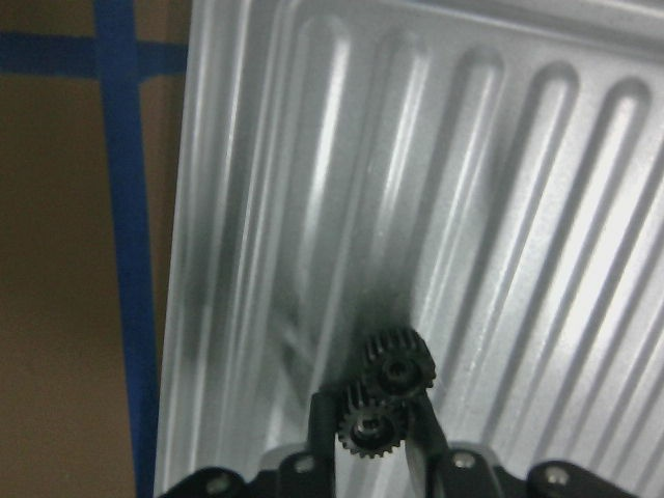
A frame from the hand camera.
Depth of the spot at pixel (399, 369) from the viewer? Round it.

approx. 5 inches

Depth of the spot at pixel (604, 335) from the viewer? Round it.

approx. 6 inches

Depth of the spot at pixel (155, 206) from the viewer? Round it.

approx. 5 inches

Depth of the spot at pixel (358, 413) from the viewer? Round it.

approx. 5 inches

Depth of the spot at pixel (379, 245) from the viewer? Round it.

approx. 5 inches

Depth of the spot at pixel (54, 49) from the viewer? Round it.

approx. 5 inches

